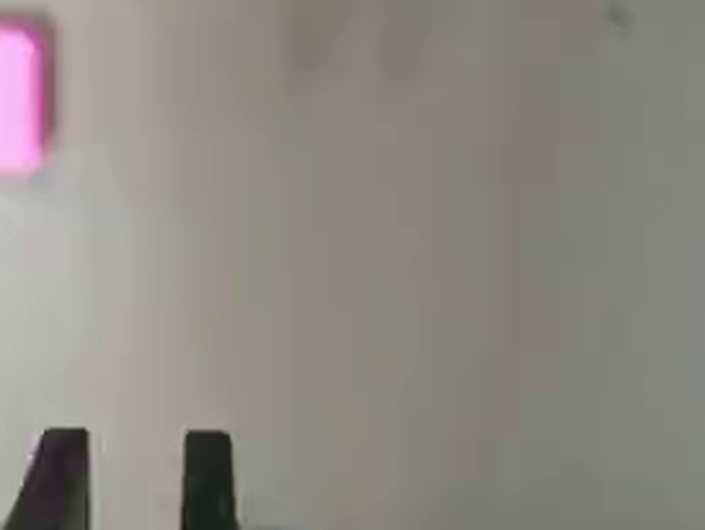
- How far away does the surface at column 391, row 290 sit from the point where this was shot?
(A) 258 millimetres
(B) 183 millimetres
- (A) 258 millimetres
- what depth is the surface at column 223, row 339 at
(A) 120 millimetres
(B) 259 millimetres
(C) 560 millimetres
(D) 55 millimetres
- (B) 259 millimetres
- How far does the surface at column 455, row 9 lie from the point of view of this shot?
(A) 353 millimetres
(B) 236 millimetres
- (B) 236 millimetres
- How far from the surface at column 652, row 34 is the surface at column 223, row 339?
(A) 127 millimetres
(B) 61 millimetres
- (A) 127 millimetres
